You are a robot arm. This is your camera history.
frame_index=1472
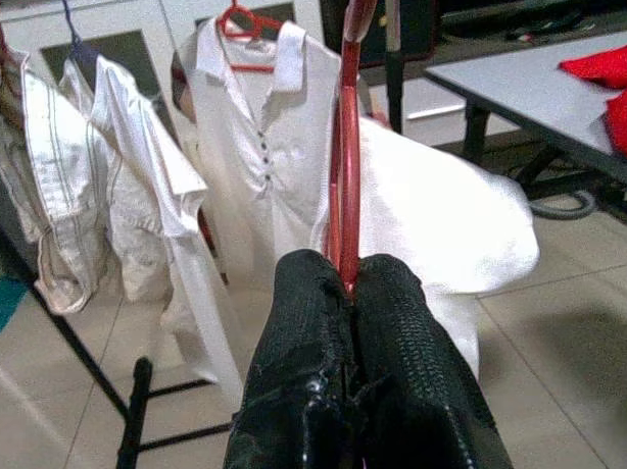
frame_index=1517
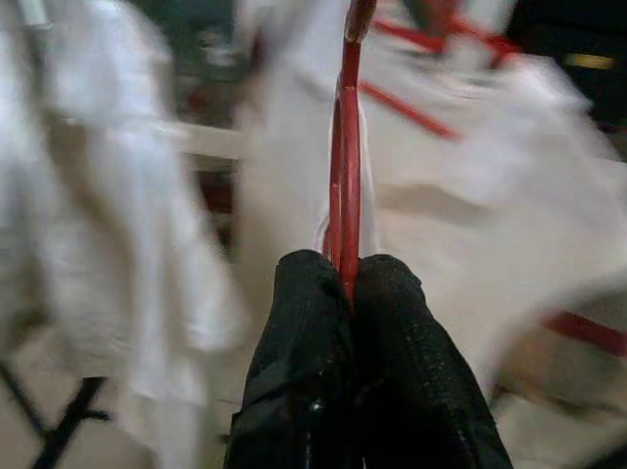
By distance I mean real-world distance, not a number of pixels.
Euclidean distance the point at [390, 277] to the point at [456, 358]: 0.8 inches
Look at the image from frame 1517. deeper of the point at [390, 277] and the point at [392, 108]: the point at [392, 108]
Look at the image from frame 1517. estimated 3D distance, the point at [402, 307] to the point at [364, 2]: 2.8 inches
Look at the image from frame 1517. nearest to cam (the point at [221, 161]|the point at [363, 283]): the point at [363, 283]
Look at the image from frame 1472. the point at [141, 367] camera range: 43.9 inches
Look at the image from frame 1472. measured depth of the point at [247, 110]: 24.5 inches
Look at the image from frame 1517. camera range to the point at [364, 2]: 3.7 inches
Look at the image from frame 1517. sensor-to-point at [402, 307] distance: 2.7 inches
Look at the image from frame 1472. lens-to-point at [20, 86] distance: 22.6 inches
